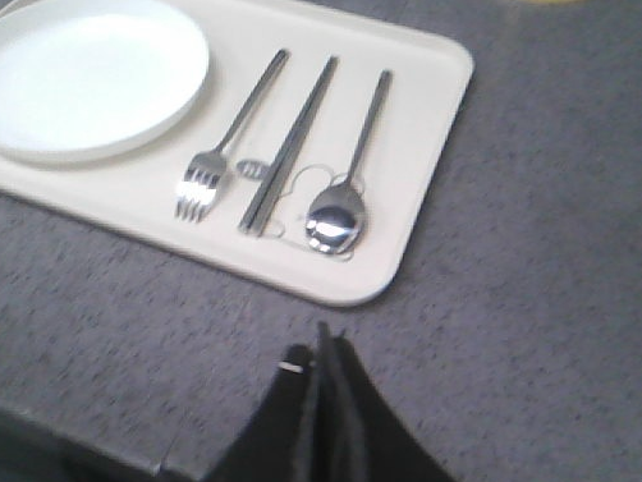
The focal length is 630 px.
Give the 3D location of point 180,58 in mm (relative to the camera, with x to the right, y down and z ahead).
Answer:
(-110, -144, 489)

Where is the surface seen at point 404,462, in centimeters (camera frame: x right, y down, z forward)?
(1.0, 2.6, 7.6)

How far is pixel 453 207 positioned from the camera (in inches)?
16.31

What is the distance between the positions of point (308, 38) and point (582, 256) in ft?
0.91

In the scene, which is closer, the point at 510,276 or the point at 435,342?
the point at 435,342

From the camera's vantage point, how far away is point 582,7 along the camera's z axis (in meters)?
0.57

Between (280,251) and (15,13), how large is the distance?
1.009 feet

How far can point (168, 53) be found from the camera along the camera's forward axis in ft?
1.62

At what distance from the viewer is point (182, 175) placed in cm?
42.1

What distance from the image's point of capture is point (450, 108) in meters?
0.47

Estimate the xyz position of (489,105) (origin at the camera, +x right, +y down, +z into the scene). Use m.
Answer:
(0.128, -0.103, 0.480)

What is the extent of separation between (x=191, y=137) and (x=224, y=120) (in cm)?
2.9

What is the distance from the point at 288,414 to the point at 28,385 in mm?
288

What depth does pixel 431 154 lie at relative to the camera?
0.44 m

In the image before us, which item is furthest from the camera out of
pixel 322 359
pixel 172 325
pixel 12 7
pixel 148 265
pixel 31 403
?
pixel 12 7

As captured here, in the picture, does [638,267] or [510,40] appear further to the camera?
[510,40]

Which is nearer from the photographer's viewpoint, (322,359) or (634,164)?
(322,359)

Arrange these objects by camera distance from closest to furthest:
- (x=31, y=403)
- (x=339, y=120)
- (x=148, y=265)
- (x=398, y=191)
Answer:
(x=31, y=403)
(x=148, y=265)
(x=398, y=191)
(x=339, y=120)

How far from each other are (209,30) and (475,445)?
0.39 m

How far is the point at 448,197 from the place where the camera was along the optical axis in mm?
420

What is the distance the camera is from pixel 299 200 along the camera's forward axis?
16.26 inches

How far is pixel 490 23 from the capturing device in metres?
0.55

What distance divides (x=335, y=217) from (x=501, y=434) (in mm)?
157
